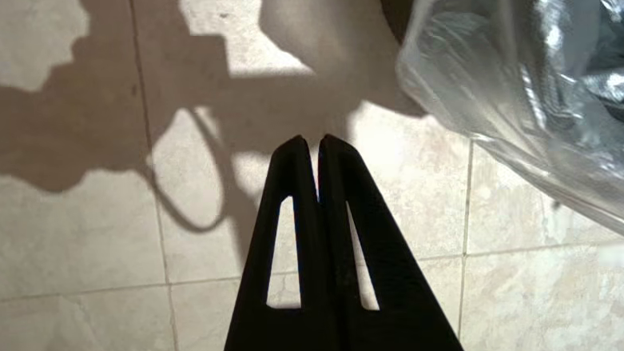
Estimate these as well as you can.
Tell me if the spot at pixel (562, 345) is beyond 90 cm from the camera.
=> No.
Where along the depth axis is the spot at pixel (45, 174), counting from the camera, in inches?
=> 18 in.
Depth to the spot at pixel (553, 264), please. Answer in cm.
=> 58 cm.
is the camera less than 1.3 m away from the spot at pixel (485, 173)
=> Yes.
